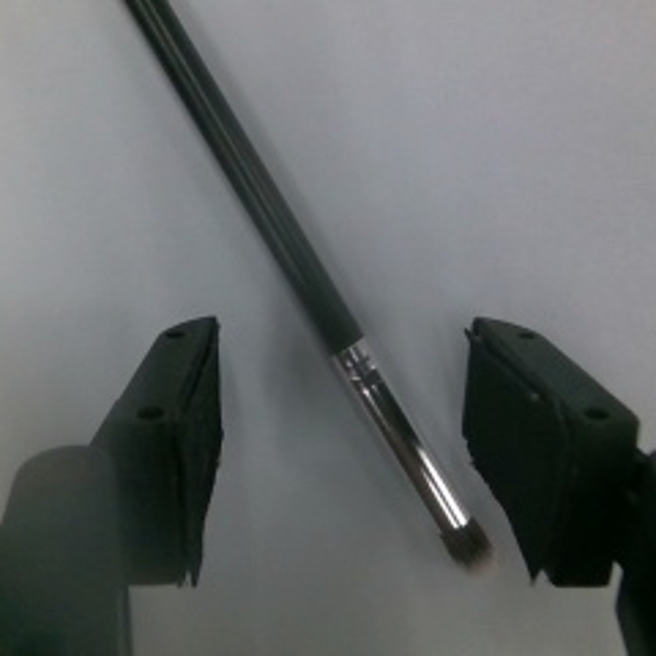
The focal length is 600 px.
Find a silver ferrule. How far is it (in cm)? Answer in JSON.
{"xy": [353, 362], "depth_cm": 11.6}
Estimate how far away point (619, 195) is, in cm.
10.8
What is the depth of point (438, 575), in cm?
12.3
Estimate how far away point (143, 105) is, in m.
0.117
